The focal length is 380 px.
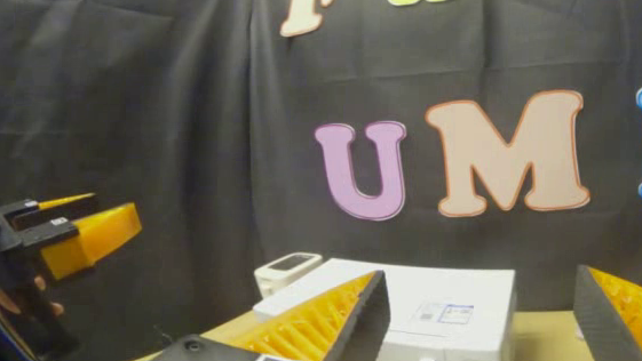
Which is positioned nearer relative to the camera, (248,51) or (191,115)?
(191,115)

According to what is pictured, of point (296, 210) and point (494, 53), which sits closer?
point (494, 53)

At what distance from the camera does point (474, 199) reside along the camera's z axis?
2.642ft

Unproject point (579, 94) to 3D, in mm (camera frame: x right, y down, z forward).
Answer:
(536, -201, 612)

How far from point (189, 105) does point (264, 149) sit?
295 millimetres

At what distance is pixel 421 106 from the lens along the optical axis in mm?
842

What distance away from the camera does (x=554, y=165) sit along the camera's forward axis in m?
0.677

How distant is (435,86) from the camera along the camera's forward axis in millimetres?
812

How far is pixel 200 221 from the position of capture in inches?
43.31

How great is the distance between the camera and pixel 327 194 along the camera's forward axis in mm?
1067

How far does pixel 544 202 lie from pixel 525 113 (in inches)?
9.35

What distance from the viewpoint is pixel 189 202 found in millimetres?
1074

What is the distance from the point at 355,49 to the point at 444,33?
261mm

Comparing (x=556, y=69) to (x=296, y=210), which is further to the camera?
(x=296, y=210)

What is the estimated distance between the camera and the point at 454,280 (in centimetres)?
65.1

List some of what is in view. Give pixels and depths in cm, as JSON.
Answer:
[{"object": "microwave oven", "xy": [440, 347], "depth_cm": 44.2}]

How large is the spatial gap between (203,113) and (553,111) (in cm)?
99.0

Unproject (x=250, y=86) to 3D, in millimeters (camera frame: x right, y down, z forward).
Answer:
(-261, -343, 1224)
